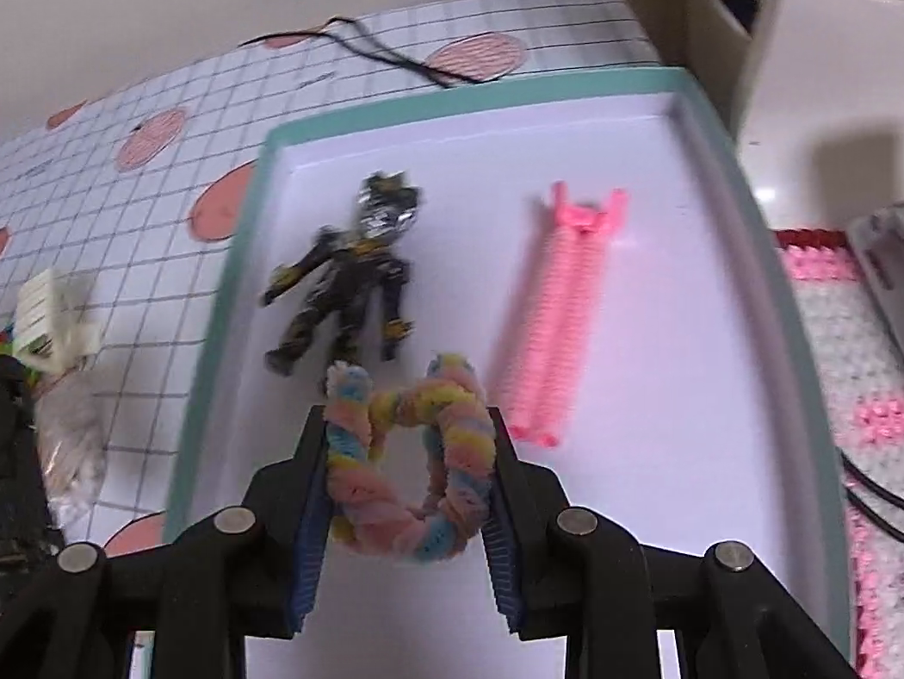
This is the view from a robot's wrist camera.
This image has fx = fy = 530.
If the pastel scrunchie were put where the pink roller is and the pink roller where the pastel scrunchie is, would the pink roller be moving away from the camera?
No.
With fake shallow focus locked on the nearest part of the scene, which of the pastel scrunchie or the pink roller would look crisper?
The pastel scrunchie.
